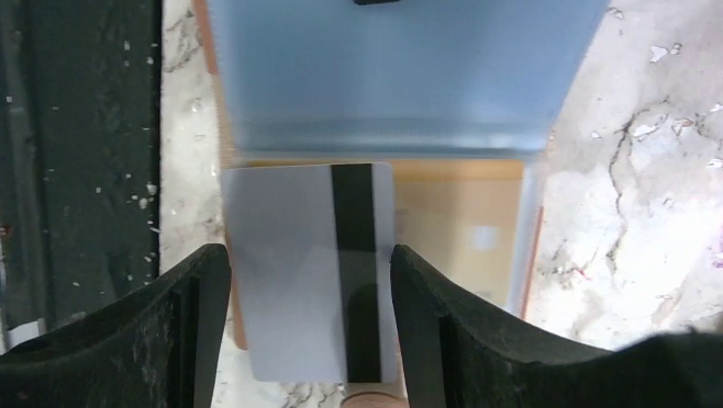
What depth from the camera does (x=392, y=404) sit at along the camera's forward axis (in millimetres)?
167

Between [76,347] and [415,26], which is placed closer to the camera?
[76,347]

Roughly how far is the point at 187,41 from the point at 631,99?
137 millimetres

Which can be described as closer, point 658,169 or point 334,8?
point 334,8

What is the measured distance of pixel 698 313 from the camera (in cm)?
17.8

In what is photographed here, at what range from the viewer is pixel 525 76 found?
13.0 centimetres

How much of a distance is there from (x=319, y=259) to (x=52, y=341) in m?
0.09

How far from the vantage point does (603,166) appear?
158mm

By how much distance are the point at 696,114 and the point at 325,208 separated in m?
0.12

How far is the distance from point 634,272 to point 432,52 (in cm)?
11.0

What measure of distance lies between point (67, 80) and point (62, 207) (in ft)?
0.15

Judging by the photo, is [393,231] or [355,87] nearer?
[355,87]

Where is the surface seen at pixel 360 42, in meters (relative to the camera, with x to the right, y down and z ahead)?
(0.000, -0.042, 0.122)

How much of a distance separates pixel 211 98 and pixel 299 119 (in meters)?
0.03

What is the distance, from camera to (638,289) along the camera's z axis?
17.4 cm

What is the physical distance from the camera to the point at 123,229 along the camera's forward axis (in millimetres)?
166

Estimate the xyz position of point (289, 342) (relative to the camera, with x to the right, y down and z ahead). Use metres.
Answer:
(-0.026, 0.049, 0.168)

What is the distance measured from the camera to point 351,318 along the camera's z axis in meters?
0.16

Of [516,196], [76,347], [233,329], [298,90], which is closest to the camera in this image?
[76,347]

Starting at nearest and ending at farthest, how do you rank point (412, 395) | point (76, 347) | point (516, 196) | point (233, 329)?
point (76, 347) < point (412, 395) < point (516, 196) < point (233, 329)

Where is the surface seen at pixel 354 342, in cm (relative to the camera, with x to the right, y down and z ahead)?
(-0.3, 4.8, 16.6)

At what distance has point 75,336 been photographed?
7.6 cm

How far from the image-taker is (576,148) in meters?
0.16
